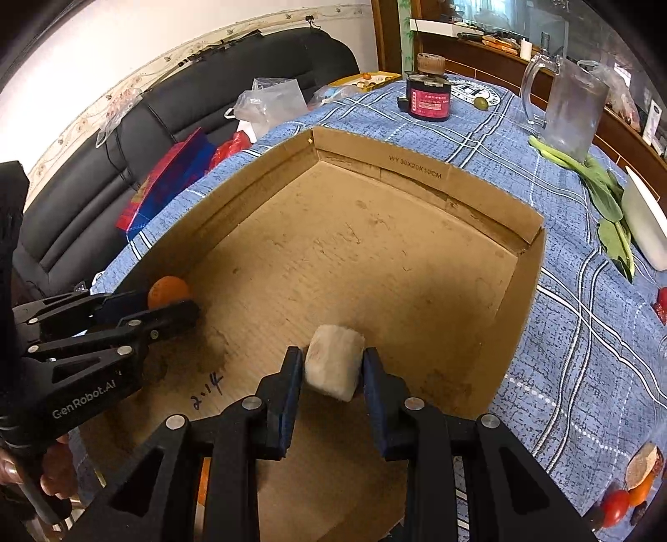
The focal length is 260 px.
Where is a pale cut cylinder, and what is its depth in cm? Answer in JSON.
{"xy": [337, 349], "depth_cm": 10.8}
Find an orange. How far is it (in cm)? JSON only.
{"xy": [167, 290], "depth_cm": 14.1}
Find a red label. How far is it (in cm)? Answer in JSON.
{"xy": [427, 104], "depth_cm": 23.4}
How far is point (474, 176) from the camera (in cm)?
13.4
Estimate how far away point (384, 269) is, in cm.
15.5
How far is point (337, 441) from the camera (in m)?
0.110
